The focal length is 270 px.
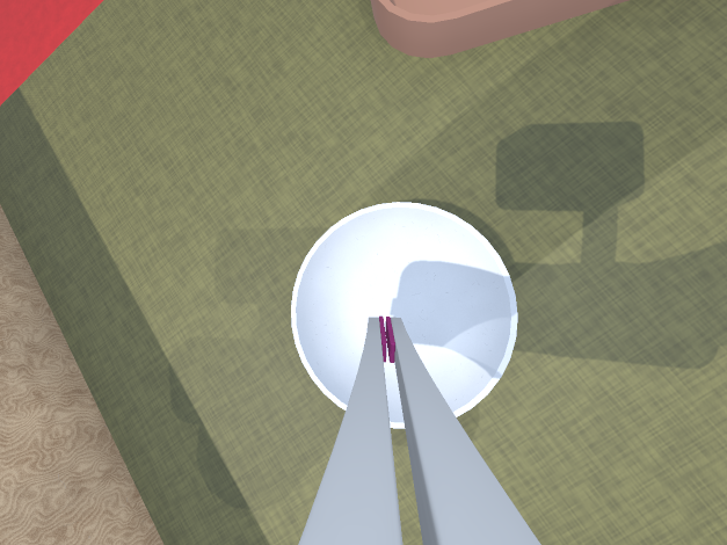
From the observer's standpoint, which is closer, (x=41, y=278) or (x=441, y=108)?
(x=441, y=108)

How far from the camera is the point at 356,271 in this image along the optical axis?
176 millimetres

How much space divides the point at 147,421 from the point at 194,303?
9.4 centimetres

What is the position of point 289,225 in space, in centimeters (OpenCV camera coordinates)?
(-5.2, -3.3, 19.3)

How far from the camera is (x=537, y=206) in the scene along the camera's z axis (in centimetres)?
16.4

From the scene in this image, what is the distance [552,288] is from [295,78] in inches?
8.83

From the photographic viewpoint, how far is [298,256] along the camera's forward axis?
19.0 cm

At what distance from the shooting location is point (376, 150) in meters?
0.185

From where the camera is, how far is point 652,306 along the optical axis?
5.92 inches

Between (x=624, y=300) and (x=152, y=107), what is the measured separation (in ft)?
1.174

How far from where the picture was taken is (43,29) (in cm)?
156.1

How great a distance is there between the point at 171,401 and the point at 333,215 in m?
0.180

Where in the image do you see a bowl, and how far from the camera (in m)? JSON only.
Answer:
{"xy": [411, 284], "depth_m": 0.171}

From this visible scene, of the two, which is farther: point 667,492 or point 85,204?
point 85,204

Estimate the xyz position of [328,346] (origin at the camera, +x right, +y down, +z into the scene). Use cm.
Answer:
(-2.1, 4.5, 16.8)

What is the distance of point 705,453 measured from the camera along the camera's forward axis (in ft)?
0.465

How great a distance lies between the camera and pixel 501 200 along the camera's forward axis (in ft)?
0.552

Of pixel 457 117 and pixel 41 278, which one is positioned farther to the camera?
pixel 41 278
